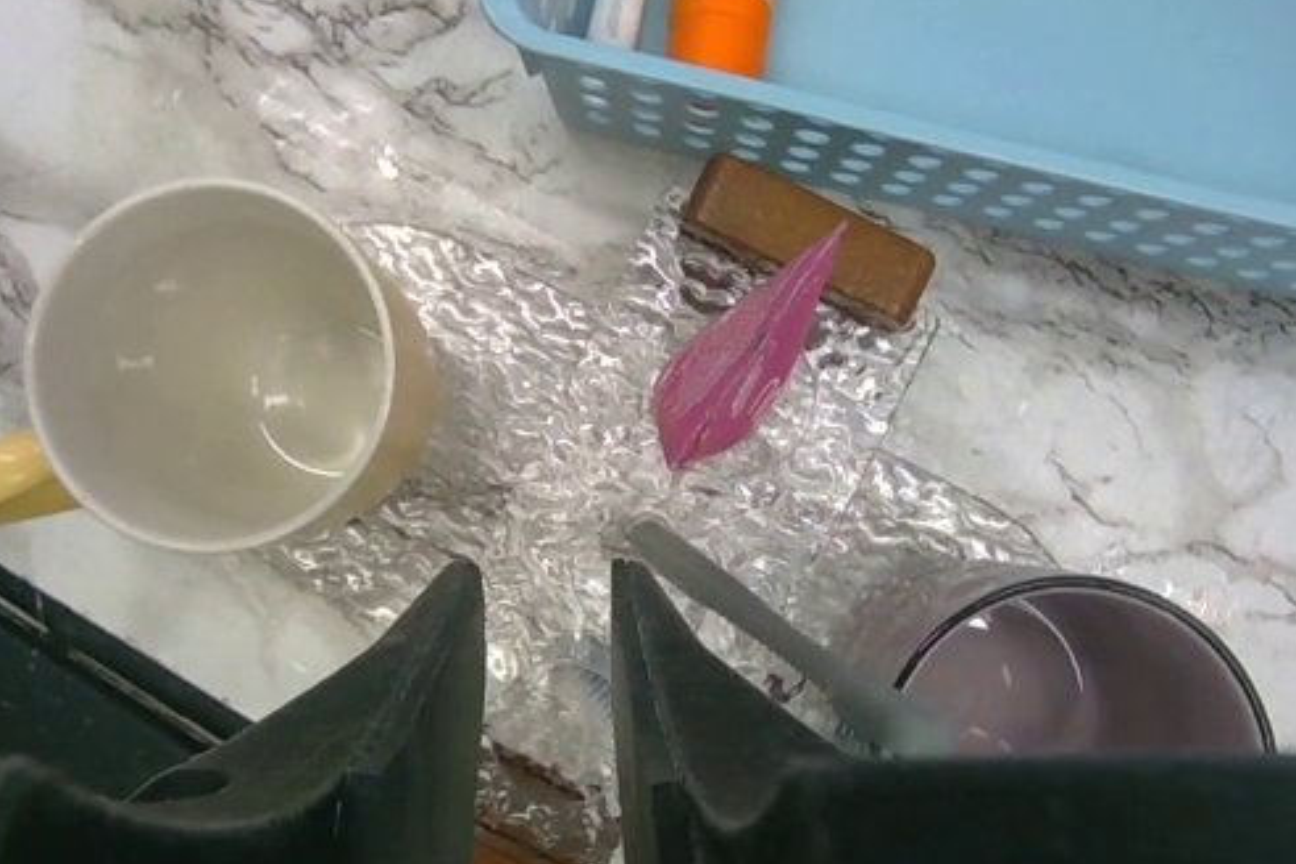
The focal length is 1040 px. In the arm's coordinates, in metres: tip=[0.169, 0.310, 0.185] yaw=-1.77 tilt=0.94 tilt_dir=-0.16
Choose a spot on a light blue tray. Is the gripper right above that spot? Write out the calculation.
Light blue tray: at (1126, 38)
Going straight down, the gripper lands at: (599, 556)
Error right in the image ≈ 0.164 m
Error up in the image ≈ 0.157 m
Image right, in the arm's axes = (cos(yaw), sin(yaw)) = (cos(-1.77), sin(-1.77)) = (-0.198, -0.980)
Image up, in the arm's axes = (-sin(yaw), cos(yaw)) = (0.980, -0.198)
Move = error right × image right + error up × image up = 0.164 × (-0.198, -0.980) + 0.157 × (0.980, -0.198) = (0.121, -0.192) m
New position = tip + move = (0.169, 0.310) + (0.121, -0.192) = (0.290, 0.118) m
Length of the move = √(0.121² + (-0.192)²) = 0.227 m
Lined up (within 0.02 m)? 0.227 ≥ 0.02, so no
